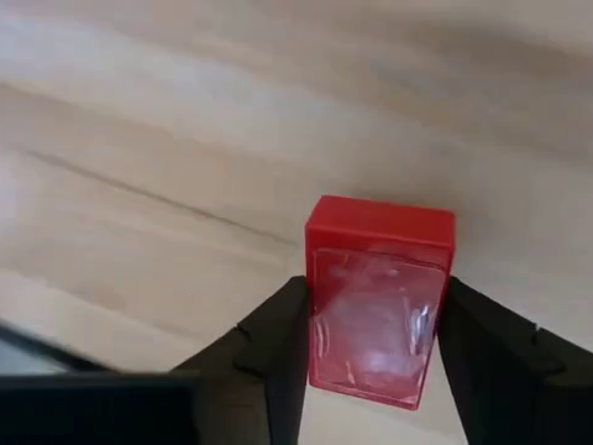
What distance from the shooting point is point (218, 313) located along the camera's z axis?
0.159 metres

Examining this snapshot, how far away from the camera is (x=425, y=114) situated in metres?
0.095

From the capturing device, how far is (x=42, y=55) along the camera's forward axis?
5.10 inches

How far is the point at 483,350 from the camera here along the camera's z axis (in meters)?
0.072

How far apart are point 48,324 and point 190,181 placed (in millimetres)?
135

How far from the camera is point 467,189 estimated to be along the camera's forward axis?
0.100 m

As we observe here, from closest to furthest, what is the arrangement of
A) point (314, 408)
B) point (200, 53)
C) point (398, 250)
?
point (398, 250) < point (200, 53) < point (314, 408)

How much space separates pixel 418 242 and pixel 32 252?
172mm

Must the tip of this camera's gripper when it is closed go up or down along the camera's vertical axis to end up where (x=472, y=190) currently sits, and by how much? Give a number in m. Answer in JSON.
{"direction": "up", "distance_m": 0.028}

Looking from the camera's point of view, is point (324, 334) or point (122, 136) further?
point (122, 136)

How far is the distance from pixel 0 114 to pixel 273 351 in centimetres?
14.2

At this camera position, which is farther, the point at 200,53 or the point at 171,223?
the point at 171,223

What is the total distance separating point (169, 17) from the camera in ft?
0.355

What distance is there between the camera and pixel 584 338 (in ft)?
0.349

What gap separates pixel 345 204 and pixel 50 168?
0.381 ft

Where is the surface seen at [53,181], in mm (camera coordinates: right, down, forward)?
(-89, -15, 156)

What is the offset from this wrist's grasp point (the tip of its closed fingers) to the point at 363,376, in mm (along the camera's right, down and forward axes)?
(-2, 23, 1)

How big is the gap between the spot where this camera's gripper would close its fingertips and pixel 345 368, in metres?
0.022

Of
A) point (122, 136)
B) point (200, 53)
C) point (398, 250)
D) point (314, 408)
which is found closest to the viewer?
point (398, 250)

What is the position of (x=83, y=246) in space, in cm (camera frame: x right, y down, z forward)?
(-8.5, 1.0, 16.9)

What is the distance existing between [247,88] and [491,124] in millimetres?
63

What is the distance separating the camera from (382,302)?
0.309 feet

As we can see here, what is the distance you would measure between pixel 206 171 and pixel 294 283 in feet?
0.161

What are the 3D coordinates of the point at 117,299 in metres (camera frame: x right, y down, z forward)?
(-0.076, 0.033, 0.178)

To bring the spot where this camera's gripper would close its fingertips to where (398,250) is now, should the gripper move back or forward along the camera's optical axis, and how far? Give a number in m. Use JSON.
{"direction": "back", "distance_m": 0.021}

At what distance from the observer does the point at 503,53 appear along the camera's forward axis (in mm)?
83

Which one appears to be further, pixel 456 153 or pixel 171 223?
pixel 171 223
